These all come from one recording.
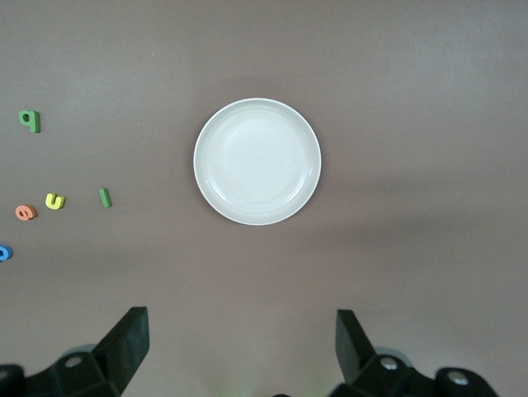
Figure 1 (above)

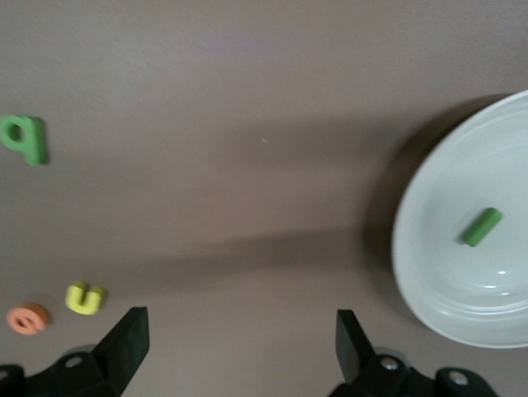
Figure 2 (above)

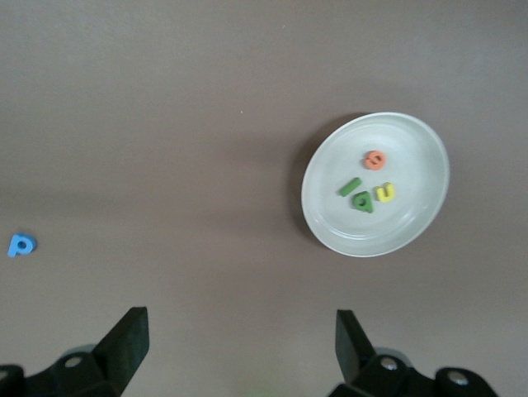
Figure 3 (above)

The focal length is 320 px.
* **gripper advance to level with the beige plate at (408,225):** 287 millimetres.
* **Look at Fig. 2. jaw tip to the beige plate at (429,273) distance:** 161 millimetres.
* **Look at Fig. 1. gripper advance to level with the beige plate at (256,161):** 364 millimetres.
